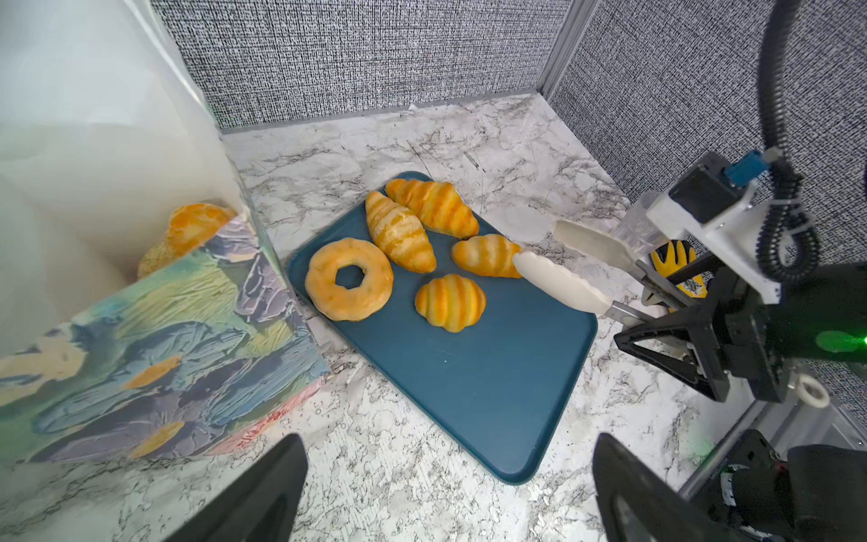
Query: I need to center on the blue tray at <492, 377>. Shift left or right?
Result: Right.
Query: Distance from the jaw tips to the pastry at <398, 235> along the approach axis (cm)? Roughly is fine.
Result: ~32 centimeters.
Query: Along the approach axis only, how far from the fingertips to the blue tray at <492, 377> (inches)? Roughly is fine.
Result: ~9 inches.
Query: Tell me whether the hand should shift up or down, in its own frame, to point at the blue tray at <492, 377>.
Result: Down.
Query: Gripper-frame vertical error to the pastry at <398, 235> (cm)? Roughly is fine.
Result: 4 centimeters down.
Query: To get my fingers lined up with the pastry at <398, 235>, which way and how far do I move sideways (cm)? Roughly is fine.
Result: 6 centimeters left.
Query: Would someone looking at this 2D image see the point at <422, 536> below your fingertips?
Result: Yes.
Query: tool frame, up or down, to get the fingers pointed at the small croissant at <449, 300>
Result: Down.
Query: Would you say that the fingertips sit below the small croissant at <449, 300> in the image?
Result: Yes.
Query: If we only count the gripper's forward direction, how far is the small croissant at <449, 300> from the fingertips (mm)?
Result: ~255 millimeters.
